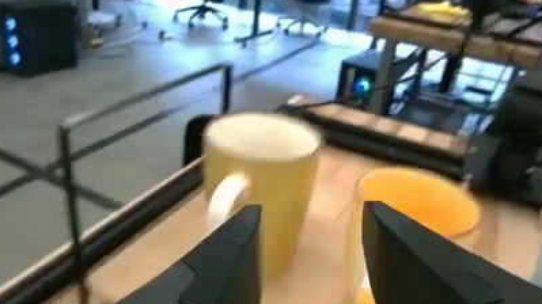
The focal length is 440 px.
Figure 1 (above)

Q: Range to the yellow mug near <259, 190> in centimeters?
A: 32
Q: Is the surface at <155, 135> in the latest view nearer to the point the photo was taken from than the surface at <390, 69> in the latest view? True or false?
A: false
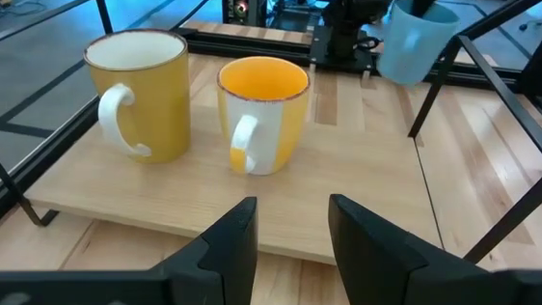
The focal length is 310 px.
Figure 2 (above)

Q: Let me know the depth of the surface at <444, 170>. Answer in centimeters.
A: 44
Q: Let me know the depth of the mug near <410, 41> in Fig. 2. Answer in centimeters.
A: 43
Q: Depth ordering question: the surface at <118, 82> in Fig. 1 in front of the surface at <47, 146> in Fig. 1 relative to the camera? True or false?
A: false
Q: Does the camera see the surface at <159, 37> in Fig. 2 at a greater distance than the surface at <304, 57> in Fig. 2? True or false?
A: false
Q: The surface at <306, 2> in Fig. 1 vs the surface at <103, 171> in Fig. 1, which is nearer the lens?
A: surface at <103, 171> in Fig. 1
